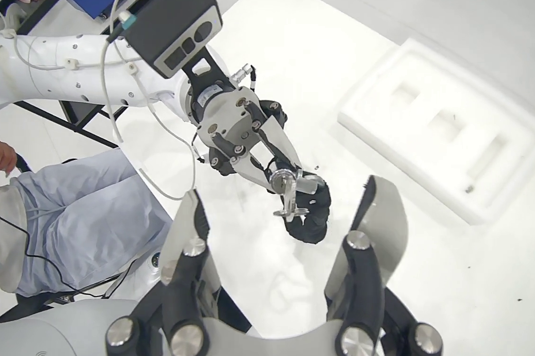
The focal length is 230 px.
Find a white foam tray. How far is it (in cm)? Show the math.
Location: (471, 146)
Opposite edges: (372, 70), (522, 185)
Size in the image = √((522 - 372)² + (185 - 70)²) = 189 px
True size ≈ 31.9 cm
Depth = focal length × true size / size in the image = 230 × 31.9 / 189 = 38.8 cm
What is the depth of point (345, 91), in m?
0.462
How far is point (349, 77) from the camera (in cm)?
46.6
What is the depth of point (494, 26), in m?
1.046
